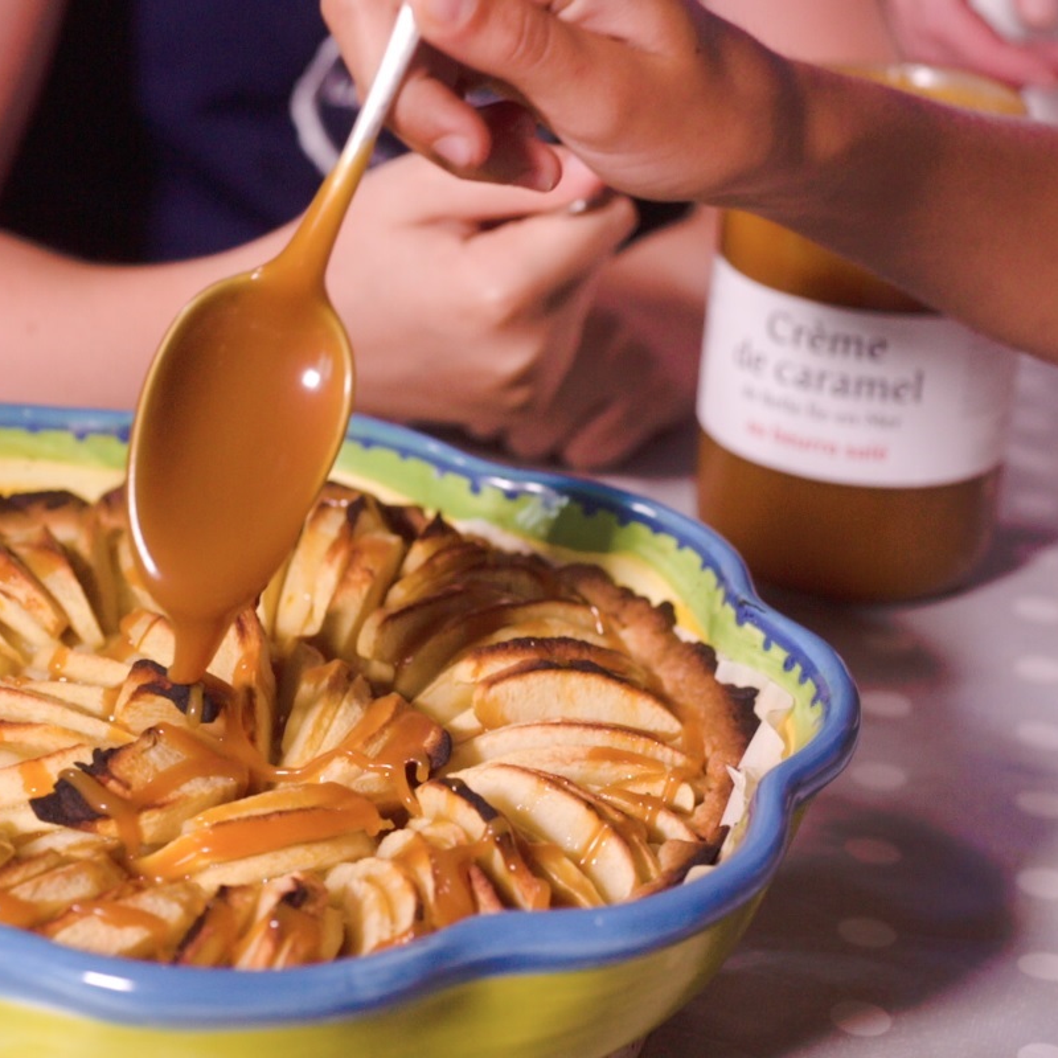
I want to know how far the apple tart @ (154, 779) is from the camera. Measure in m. Roughly 0.55 m.
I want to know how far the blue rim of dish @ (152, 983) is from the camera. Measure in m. Roughly 0.45 m.
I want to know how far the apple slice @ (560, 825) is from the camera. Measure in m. Roughly 0.56 m.
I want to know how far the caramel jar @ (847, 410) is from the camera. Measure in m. Roughly 0.71 m.
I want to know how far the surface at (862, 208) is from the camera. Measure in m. Roughly 0.64 m.
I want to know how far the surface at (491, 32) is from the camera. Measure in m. Roughly 0.54 m.
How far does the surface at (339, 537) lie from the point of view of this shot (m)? Its depth is about 0.66 m.
